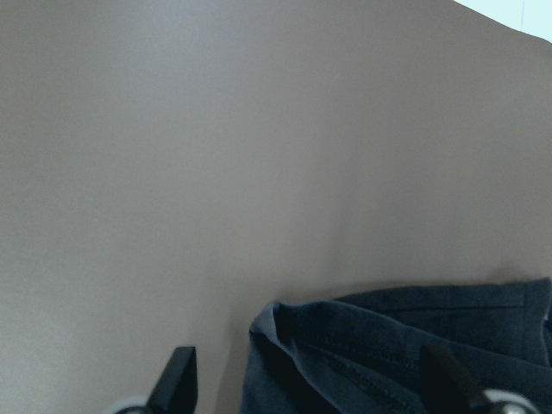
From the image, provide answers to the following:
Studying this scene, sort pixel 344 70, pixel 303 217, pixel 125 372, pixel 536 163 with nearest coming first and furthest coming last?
pixel 125 372 → pixel 303 217 → pixel 344 70 → pixel 536 163

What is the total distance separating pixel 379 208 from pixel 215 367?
0.129 m

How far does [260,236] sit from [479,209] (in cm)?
14.7

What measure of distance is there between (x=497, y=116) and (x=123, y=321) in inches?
10.70

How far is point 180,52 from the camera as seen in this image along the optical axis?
232mm

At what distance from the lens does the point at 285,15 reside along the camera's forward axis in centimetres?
25.4

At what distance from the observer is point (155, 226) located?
0.214m

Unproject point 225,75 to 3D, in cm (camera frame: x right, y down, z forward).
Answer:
(-3.0, -7.8, 23.5)

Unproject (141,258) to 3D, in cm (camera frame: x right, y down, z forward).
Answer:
(-7.1, 2.6, 21.0)

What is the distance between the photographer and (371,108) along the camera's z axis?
0.834 feet

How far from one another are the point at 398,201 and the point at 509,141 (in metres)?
0.101

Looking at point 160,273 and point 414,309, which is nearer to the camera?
point 160,273

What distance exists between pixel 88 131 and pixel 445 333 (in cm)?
23.9

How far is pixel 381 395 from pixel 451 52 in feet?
0.761

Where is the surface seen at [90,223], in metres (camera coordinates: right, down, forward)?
(-0.096, 0.008, 0.209)

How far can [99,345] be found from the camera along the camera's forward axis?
0.198 metres

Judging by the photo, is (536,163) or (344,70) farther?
(536,163)

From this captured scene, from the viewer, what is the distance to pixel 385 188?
0.245 m

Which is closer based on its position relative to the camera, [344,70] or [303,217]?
[303,217]

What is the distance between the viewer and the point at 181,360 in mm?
128

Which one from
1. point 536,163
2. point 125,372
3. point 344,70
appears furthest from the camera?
point 536,163

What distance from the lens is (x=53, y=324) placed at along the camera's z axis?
0.197 m

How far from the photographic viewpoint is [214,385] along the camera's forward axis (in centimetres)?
20.3
